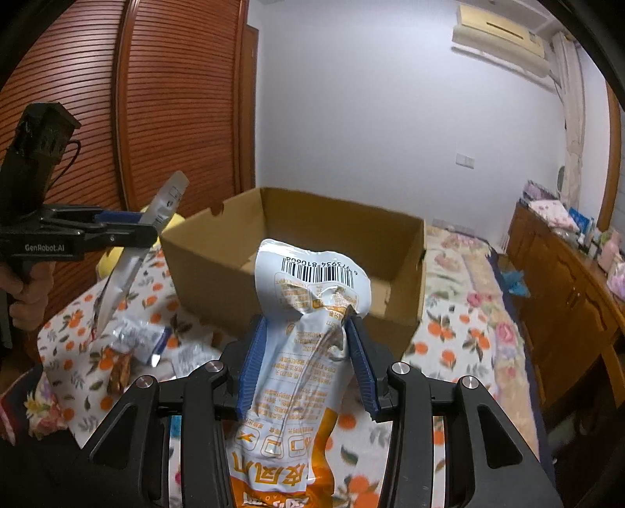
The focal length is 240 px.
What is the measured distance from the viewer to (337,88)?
64.64 inches

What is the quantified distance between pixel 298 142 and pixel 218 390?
225.3 centimetres

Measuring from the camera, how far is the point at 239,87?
1026 millimetres

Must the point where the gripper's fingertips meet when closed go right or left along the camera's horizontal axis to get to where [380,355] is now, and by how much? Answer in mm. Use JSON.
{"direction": "right", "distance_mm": 28}

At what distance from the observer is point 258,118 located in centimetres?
204.2

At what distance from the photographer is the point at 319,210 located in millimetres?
407

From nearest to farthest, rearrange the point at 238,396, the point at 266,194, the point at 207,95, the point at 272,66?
the point at 238,396, the point at 266,194, the point at 207,95, the point at 272,66

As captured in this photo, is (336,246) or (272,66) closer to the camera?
(336,246)

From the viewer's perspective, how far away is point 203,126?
94.4 cm

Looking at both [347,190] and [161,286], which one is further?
[347,190]

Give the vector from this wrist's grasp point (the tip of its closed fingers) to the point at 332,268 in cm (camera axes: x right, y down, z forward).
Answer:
(1.4, -3.1, 1.2)

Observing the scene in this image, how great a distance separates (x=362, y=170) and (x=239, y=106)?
47.36 inches

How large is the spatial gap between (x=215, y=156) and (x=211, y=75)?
1.437ft

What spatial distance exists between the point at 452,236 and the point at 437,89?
4.006ft

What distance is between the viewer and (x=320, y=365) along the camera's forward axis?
0.334 feet

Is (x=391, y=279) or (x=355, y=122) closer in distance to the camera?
(x=391, y=279)

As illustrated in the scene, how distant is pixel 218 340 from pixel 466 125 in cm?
211.1

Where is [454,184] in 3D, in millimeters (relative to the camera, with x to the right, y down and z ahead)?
(1236, -621, 1662)

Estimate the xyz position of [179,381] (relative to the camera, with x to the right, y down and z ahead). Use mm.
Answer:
(-47, 45, 72)

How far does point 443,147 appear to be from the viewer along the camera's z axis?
1552 millimetres

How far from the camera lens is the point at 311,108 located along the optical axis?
181.7 cm

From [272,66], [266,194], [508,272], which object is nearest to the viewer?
[266,194]

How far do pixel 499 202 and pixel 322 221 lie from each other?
6.616 feet

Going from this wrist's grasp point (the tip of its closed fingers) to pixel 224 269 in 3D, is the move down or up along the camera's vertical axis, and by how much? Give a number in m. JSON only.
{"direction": "up", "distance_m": 0.026}

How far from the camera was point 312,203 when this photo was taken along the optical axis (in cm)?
40.8

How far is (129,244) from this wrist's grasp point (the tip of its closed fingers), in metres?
0.145

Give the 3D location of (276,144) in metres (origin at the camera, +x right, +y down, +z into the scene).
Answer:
(-0.286, -1.101, 2.114)
